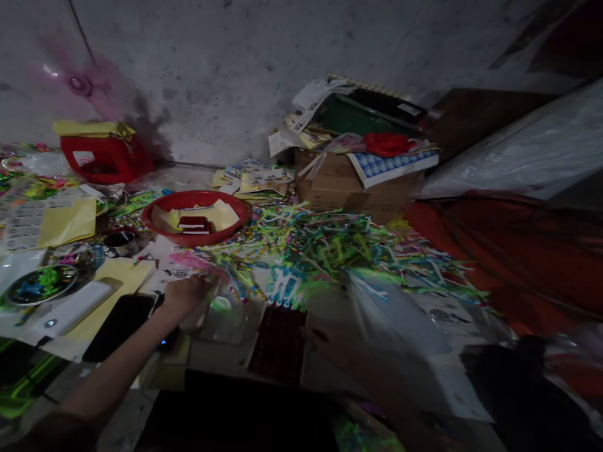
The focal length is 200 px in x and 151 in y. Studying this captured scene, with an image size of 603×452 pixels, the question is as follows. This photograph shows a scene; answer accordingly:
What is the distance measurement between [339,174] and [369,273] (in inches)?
16.86

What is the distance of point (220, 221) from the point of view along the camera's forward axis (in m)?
0.663

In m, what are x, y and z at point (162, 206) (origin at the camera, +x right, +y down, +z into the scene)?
(-0.500, -0.099, 0.607)

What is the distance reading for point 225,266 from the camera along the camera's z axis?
497mm

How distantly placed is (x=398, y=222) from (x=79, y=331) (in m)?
1.173

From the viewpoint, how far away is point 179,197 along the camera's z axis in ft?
2.118

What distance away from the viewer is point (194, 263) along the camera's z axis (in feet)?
1.550

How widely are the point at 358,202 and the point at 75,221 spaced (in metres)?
1.035

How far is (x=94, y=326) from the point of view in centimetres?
30.6

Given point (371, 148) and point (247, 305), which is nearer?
point (247, 305)

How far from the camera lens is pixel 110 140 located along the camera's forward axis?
61.2 centimetres

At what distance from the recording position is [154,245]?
1.777 ft

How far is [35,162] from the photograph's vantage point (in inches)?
22.23

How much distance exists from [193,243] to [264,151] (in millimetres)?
733

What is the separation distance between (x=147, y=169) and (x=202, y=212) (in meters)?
0.610

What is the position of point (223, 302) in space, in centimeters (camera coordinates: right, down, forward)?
(-18.6, 25.1, 44.5)

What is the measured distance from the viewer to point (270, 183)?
0.839m

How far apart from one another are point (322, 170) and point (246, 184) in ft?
1.055

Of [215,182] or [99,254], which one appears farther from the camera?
[215,182]

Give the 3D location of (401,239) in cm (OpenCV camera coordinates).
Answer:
(33.2, 6.3, 84.0)

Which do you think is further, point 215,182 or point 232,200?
point 215,182
